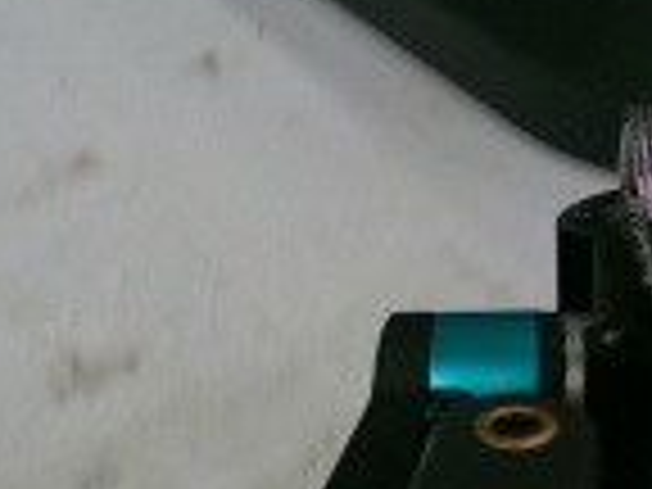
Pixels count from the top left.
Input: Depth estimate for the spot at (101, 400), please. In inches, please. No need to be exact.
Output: 10 in
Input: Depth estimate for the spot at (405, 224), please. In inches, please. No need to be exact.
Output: 10 in
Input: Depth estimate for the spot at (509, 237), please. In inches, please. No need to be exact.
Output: 10 in
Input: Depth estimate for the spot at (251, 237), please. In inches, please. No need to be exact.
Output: 11 in
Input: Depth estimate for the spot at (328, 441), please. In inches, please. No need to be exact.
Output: 9 in
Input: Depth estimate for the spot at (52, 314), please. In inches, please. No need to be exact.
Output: 10 in
